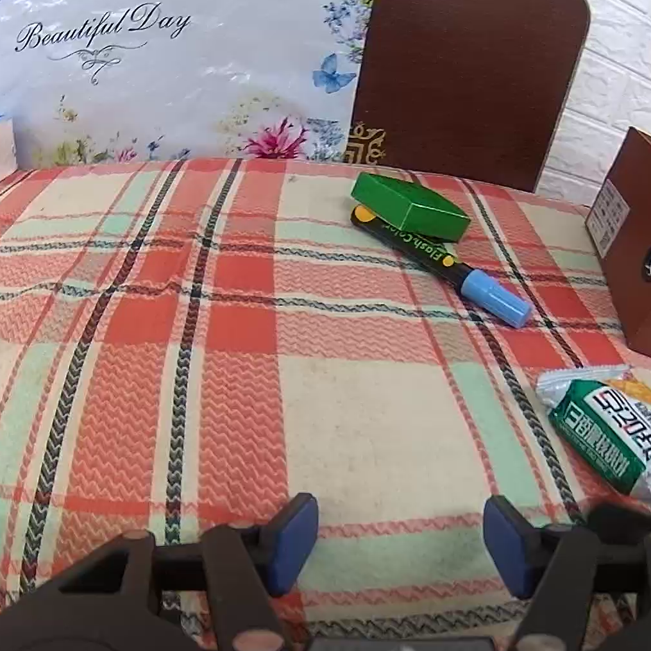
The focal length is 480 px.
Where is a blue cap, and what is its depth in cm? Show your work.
Pixel: (497, 298)
Opposite edges: (464, 278), (529, 319)
Apparent size = √((529 - 464)² + (319 - 278)²) = 77 px
Physical size ≈ 4.4 cm
Distance = focal length × physical size / apparent size = 480 × 4.4 / 77 = 27.4 cm
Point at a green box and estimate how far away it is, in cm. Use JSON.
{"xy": [412, 206], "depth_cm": 27.5}
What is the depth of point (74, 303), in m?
0.196
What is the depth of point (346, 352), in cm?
21.7
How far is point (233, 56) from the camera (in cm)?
31.4
